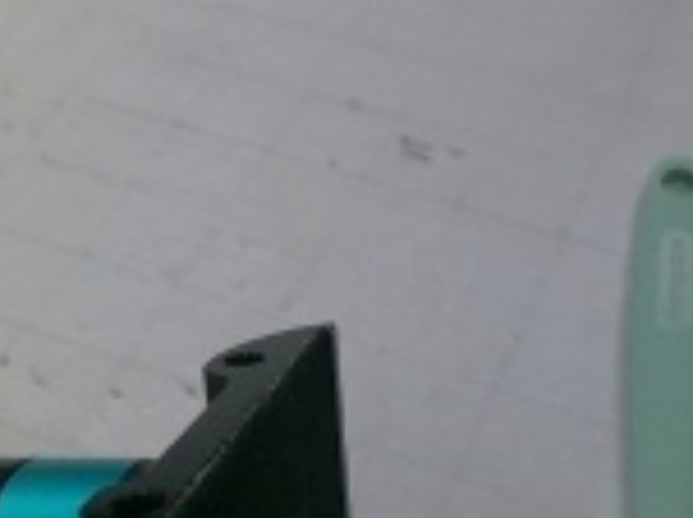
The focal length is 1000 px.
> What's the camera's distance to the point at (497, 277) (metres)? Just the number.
0.208
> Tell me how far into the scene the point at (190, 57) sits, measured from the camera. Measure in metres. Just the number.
0.263
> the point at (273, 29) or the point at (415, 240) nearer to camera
point at (415, 240)
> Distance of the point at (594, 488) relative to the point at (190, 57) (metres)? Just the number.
0.149
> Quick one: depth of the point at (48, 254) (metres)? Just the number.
0.232
